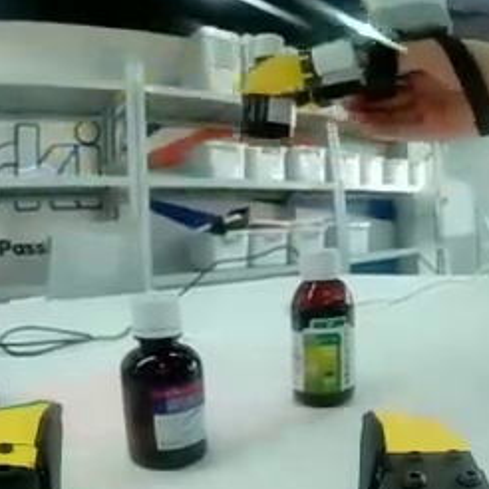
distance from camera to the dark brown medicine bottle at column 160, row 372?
Roughly 21.5 cm.
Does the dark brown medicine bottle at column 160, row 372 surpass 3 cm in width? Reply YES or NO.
YES
